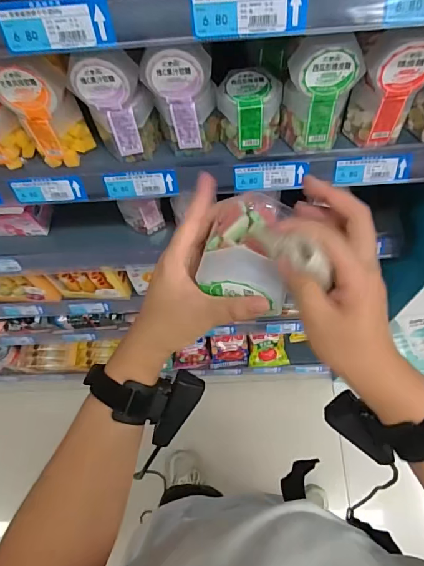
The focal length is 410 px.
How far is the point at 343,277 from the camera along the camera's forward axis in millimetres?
294

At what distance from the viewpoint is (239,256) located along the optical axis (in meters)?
0.323

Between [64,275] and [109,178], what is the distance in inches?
16.67

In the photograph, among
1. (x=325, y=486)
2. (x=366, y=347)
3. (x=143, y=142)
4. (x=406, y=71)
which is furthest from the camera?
(x=325, y=486)

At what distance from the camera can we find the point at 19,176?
22.57 inches

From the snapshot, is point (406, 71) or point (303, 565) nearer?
point (303, 565)

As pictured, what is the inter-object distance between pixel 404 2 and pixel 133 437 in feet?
1.477

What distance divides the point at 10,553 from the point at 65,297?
709mm

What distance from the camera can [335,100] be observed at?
464mm

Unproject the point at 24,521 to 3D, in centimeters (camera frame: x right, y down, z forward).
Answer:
(-15.5, 19.7, 34.9)

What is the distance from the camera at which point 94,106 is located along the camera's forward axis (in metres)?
0.484

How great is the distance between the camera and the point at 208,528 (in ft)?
1.267

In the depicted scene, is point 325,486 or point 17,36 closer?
point 17,36

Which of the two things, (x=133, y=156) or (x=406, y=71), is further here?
(x=133, y=156)

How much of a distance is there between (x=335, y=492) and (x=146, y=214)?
1120mm

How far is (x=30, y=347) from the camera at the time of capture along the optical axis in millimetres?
1450

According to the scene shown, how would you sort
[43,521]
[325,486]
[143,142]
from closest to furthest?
[43,521], [143,142], [325,486]

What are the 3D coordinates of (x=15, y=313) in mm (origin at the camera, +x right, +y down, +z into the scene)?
(-486, 76, 1038)

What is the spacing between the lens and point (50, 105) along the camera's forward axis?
472 mm

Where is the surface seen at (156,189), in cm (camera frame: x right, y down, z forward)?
(-7.6, -13.1, 57.5)

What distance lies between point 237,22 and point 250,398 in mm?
1270

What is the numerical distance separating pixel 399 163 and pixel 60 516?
0.548 m

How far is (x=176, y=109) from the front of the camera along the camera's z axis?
0.489 metres
